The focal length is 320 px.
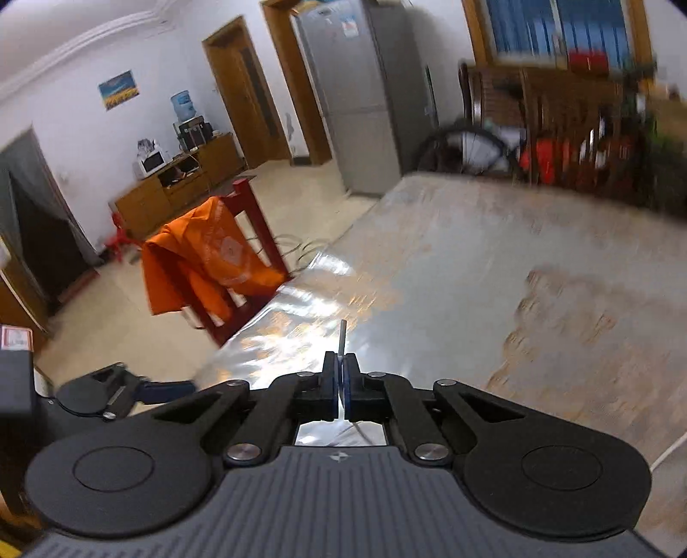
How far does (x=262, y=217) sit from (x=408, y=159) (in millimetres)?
1419

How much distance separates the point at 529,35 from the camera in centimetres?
142.5

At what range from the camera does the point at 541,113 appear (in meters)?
0.929

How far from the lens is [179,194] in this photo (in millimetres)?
3300

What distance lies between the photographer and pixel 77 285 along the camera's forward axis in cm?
277.8

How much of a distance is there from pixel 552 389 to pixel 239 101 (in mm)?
4127

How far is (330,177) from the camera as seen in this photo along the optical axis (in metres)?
2.940

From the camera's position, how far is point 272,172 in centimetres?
360.4

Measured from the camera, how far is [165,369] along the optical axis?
1.491 metres

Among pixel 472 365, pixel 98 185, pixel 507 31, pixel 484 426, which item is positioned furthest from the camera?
pixel 98 185

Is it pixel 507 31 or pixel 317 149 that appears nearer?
pixel 507 31

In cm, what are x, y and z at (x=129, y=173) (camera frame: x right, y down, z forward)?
(-247.0, -124.9, 301.3)

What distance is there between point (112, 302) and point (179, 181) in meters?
1.684

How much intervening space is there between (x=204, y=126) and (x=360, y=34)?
2653mm

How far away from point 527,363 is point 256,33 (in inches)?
139.70

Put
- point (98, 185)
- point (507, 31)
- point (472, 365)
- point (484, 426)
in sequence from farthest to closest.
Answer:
1. point (98, 185)
2. point (507, 31)
3. point (472, 365)
4. point (484, 426)

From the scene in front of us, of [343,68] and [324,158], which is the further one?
[324,158]

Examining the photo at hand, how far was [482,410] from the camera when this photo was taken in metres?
0.075

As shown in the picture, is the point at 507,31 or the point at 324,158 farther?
the point at 324,158

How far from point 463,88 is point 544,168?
3.765 ft

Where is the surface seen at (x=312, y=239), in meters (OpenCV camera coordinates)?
(-0.180, -0.272, 2.113)

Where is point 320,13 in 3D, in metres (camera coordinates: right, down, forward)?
(-0.125, -1.681, 1.493)

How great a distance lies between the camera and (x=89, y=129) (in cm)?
248.5
